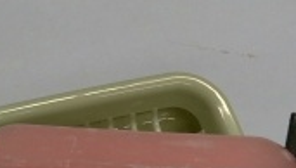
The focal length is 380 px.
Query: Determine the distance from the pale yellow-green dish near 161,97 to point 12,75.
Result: 7.8cm
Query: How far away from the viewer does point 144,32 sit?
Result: 20.7cm
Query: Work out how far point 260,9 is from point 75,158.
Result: 17.7cm
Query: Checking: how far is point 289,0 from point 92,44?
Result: 11.8cm
